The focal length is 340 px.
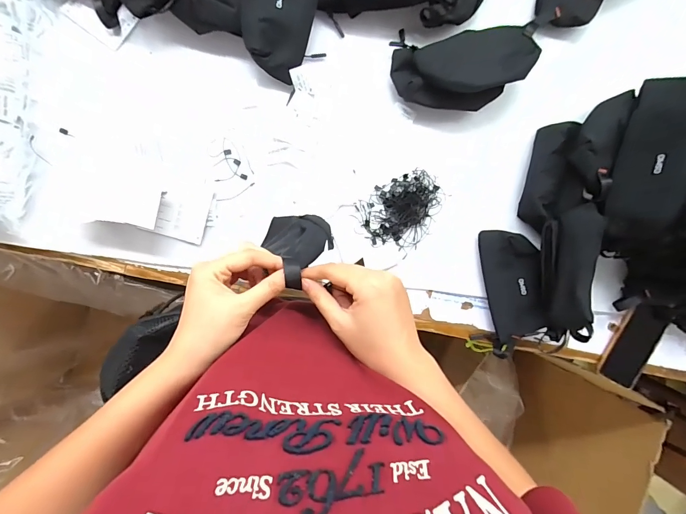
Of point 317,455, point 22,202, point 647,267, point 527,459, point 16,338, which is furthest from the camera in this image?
point 527,459

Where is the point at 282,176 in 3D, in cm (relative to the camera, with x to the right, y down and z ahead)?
(-9.6, -12.7, 53.0)

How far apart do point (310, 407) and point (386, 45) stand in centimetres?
55.5

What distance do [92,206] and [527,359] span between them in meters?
1.31

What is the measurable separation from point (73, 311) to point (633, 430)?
158.0cm

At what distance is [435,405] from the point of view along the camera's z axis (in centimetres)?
28.2

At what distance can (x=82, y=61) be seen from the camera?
0.50 meters

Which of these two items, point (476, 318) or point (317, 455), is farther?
point (476, 318)

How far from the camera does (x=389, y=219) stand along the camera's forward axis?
544 mm

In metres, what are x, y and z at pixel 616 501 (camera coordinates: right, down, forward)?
(0.743, 0.666, 0.915)

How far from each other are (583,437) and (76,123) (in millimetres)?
1435

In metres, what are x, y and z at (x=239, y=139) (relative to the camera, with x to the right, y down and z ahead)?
(-0.162, -0.184, 0.525)

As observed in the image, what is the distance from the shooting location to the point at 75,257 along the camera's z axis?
516mm

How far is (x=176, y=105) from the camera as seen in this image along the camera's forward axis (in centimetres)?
52.3

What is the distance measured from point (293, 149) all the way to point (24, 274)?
27.28 inches

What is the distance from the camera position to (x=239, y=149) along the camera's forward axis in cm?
52.6

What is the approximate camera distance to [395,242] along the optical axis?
55.7cm

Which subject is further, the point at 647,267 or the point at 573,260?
the point at 647,267

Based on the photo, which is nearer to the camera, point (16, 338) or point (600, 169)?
point (600, 169)

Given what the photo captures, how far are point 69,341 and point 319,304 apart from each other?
3.544 feet

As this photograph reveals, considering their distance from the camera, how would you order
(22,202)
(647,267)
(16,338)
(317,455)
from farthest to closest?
(16,338)
(647,267)
(22,202)
(317,455)

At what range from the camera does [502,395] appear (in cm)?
107.8

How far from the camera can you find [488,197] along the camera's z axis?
57.4cm
